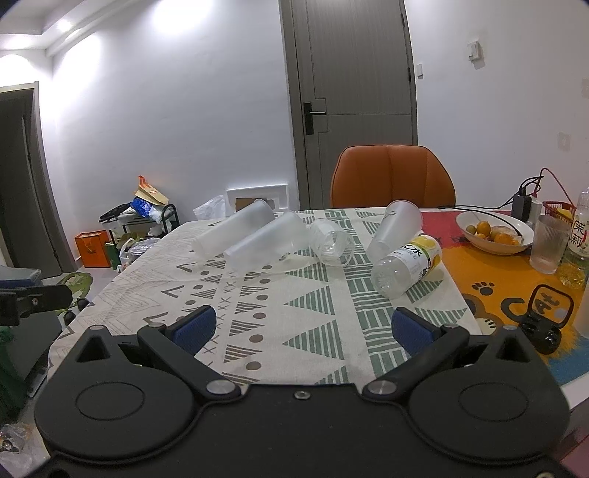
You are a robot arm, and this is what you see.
So how far is the desk at (x=434, y=294) from the tipped frosted cups at (x=268, y=241) in cm? Just the number.

30.0

How far off is the desk at (x=434, y=294) from whoever took this picture in cm? Just the number.

38.0

How far back from the lens is the point at (x=155, y=159) in cm? Just the number.

187.6

Give me the range from the camera to the point at (x=335, y=264). Answer in cm. Just the number.

49.5

farther from camera: the tipped frosted cups at (x=268, y=241) or the point at (x=156, y=305)?

tipped frosted cups at (x=268, y=241)

